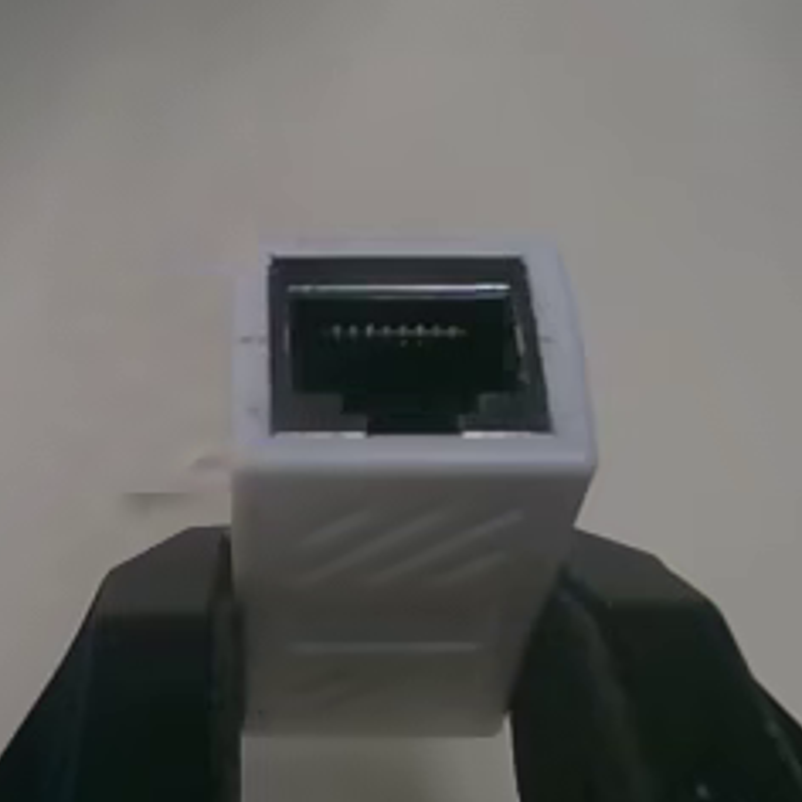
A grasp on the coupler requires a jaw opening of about 2.0 centimetres.
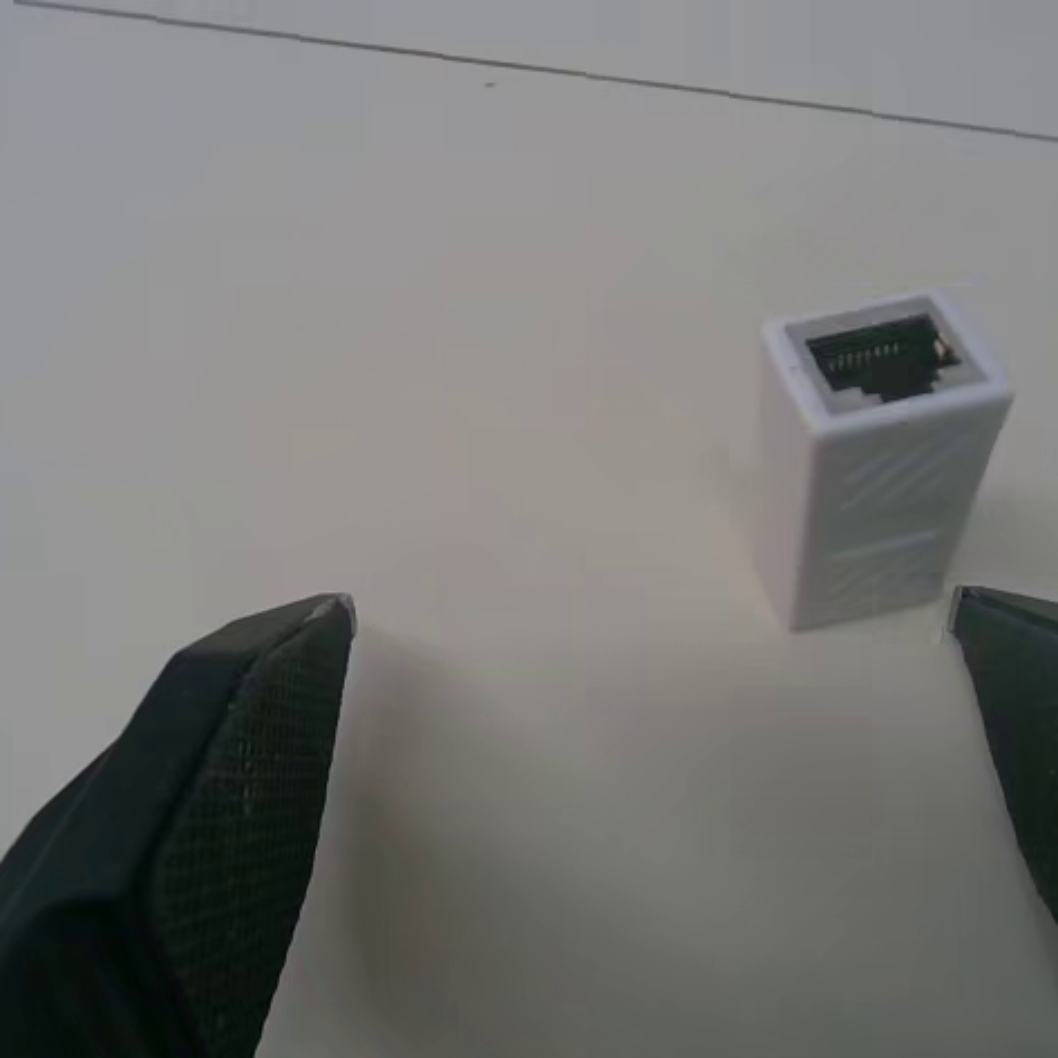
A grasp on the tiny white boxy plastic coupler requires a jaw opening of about 2.3 centimetres.
